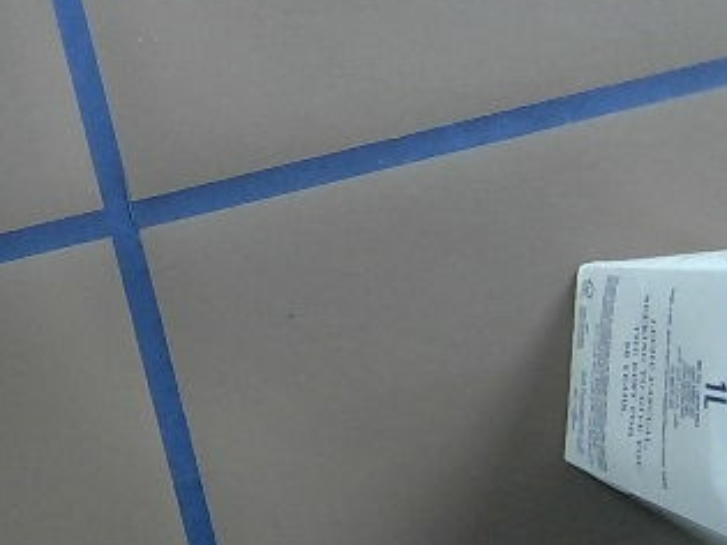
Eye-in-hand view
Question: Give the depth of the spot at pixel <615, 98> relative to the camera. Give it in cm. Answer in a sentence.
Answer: Seen from the camera, the spot at pixel <615, 98> lies at a depth of 38.9 centimetres.

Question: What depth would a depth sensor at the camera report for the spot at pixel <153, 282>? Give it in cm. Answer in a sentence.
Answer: The z-distance from the camera to the spot at pixel <153, 282> is 36.3 centimetres.

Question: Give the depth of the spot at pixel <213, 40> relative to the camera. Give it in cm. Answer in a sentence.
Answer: The camera sees the spot at pixel <213, 40> at a depth of 36.5 centimetres.

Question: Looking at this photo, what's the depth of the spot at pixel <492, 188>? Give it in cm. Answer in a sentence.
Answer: The camera's distance to the spot at pixel <492, 188> comes out to 38.3 centimetres.

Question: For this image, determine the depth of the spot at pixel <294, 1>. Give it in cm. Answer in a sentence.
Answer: Relative to the camera, the spot at pixel <294, 1> sits at a depth of 36.9 centimetres.

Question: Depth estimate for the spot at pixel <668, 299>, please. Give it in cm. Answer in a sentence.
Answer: The spot at pixel <668, 299> is at a depth of 31.8 centimetres.

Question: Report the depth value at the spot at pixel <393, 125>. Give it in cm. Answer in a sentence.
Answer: The camera sees the spot at pixel <393, 125> at a depth of 37.6 centimetres.

